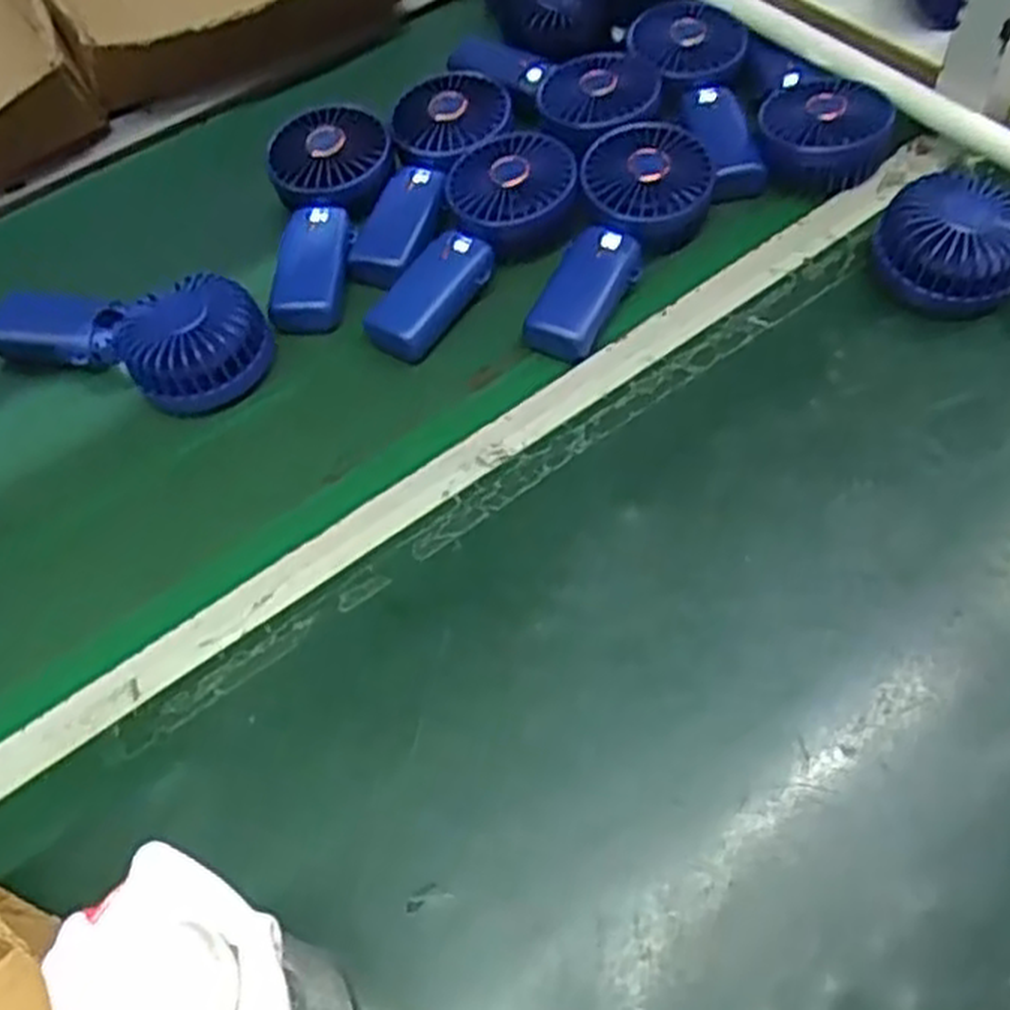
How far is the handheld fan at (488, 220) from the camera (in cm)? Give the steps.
Edge pixels: (367, 337), (562, 142)
Actual size ≈ 18.2 cm
Size in the image = √((562 − 367)² + (337 − 142)²) = 276 px
Focal length ≈ 950 px
Depth = focal length × actual size ÷ size in the image = 950 × 18.2 ÷ 276 = 62.6 cm
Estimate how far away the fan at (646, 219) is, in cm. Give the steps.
Edge pixels: (658, 120), (572, 363)
Actual size ≈ 17.0 cm
Size in the image = √((658 − 572)² + (363 − 120)²) = 258 px
Depth = focal length × actual size ÷ size in the image = 950 × 17.0 ÷ 258 = 62.6 cm
